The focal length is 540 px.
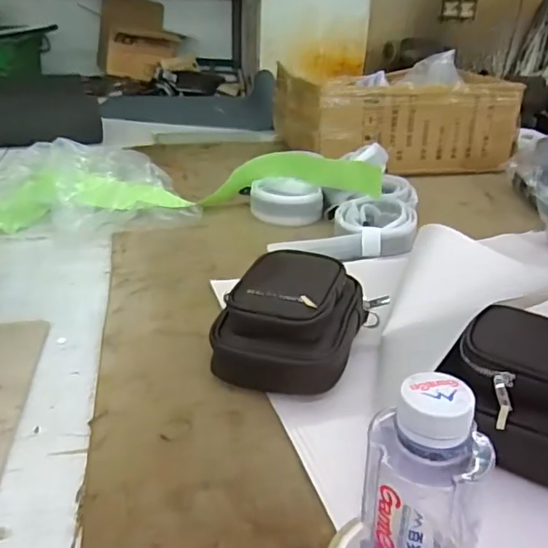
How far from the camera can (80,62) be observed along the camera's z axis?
220.8 centimetres

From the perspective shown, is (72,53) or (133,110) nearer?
(133,110)

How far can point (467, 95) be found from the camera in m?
1.020

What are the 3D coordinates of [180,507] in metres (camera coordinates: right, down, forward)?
(-0.067, 0.168, 0.385)

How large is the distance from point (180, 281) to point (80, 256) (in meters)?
0.185

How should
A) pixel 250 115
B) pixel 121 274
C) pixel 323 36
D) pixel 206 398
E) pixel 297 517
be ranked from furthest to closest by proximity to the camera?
pixel 323 36 → pixel 250 115 → pixel 121 274 → pixel 206 398 → pixel 297 517

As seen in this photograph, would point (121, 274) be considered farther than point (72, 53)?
No

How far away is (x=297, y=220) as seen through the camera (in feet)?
2.859

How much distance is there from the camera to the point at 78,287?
27.10 inches

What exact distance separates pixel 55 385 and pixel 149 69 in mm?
1889

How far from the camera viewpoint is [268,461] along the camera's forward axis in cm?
42.7

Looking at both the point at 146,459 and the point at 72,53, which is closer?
the point at 146,459

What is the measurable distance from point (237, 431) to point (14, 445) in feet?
0.612

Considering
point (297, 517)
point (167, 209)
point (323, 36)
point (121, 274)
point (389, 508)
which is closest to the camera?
point (389, 508)

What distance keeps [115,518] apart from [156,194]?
0.553m

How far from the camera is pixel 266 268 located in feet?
1.757

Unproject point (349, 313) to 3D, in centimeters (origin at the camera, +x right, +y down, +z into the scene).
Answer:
(7.3, 3.8, 52.5)

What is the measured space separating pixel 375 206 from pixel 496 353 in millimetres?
420

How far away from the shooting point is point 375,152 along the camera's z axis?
0.845 meters

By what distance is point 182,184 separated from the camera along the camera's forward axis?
0.999m

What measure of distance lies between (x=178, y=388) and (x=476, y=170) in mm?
816

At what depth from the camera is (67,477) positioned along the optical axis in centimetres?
42.5

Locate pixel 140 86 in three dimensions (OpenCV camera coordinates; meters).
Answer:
(-0.496, -0.697, 2.016)
